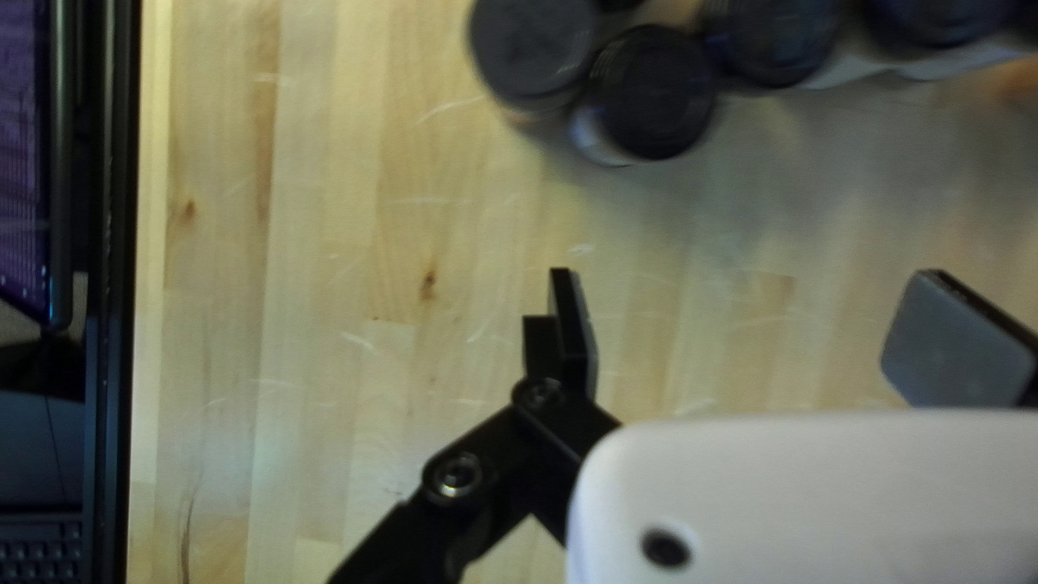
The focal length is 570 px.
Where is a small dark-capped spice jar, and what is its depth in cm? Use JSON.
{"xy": [639, 120], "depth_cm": 18.9}
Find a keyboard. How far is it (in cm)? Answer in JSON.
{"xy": [41, 536], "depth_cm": 54.2}
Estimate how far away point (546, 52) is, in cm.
18.3
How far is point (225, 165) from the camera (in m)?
0.301
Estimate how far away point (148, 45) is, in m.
0.293
